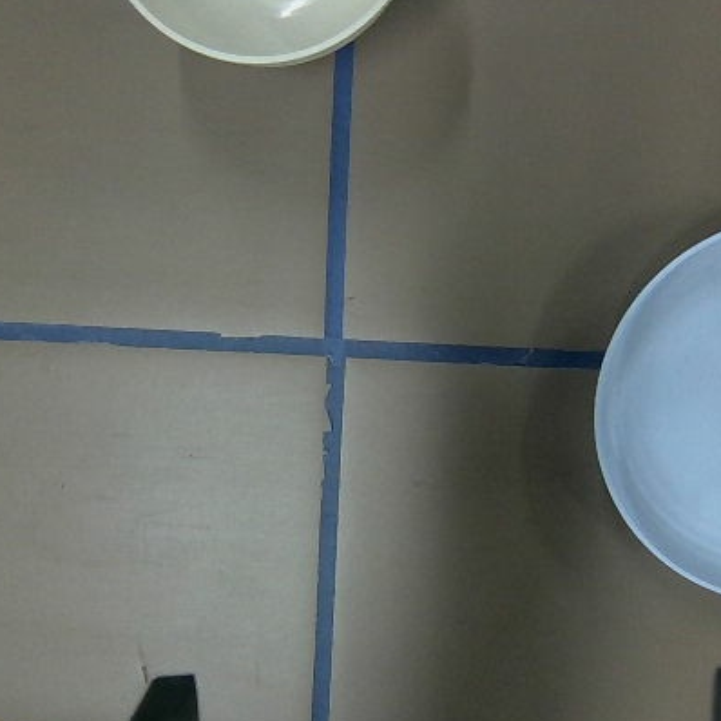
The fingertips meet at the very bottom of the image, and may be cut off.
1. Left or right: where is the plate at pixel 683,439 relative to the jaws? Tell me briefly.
Right, I think.
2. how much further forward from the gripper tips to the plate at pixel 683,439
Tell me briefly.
0.295 meters from the fingertips.
